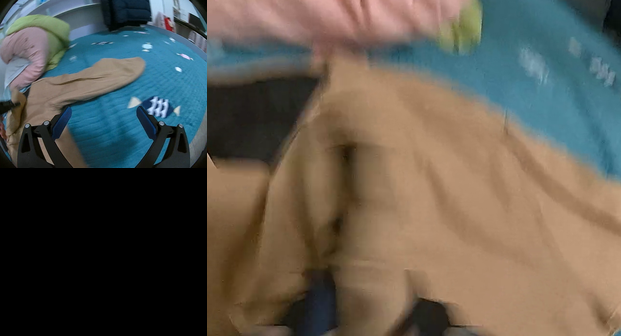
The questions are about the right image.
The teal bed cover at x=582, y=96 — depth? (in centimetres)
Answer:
Approximately 39.4 centimetres.
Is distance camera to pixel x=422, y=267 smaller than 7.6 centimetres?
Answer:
no
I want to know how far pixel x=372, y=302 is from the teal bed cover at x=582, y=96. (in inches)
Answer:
Straight line: 17.3 inches.
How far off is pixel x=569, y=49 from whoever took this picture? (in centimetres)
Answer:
I'd say 48.6 centimetres.
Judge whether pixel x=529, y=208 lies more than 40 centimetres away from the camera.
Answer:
no
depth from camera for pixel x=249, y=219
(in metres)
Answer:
About 0.152 metres from the camera.
